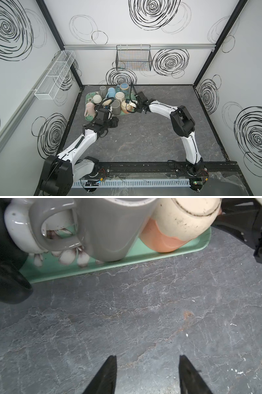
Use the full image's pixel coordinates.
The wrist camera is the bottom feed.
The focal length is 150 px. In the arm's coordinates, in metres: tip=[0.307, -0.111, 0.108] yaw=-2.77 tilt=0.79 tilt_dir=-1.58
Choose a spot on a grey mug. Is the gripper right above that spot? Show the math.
Grey mug: at (113, 214)
Spot straight below the gripper: (117, 341)
Gap right in the image ~ -0.027 m
Gap up in the image ~ 0.095 m
Image right, in the arm's axes = (cos(yaw), sin(yaw)) = (cos(-2.77), sin(-2.77)) = (-0.932, -0.363)
Image up, in the arm's axes = (-sin(yaw), cos(yaw)) = (0.363, -0.932)
Move = gap right * image right + gap up * image up = -0.027 * (-0.932, -0.363) + 0.095 * (0.363, -0.932) = (0.060, -0.079) m
Target = tip + move = (0.307, -0.111) + (0.060, -0.079) = (0.367, -0.190) m
Length of the move = sqrt(0.060**2 + (-0.079)**2) = 0.099 m
Lined up (within 0.02 m)? 0.099 >= 0.02, so no
